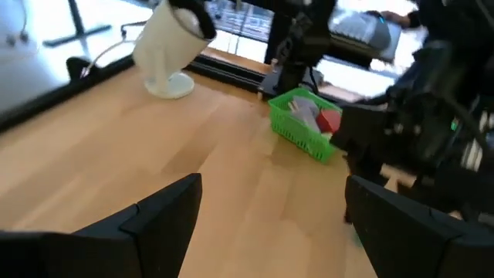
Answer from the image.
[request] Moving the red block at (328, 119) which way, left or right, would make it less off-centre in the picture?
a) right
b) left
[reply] b)
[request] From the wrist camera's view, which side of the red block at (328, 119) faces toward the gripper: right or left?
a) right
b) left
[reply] b)
